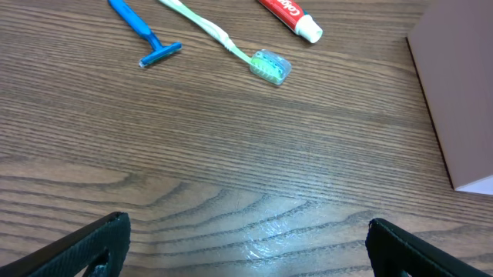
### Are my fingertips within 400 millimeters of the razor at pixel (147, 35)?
yes

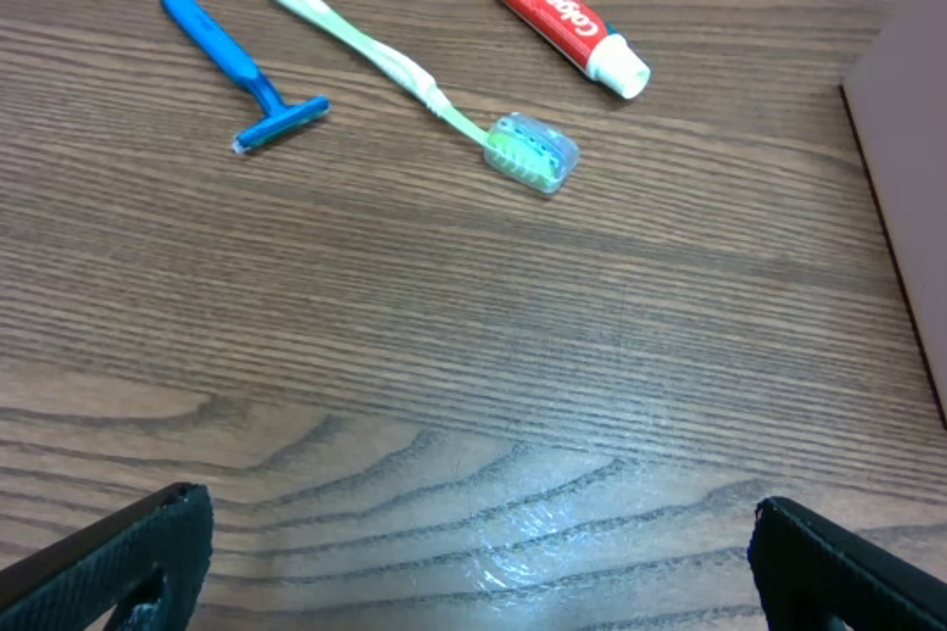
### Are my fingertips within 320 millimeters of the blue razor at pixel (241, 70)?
yes

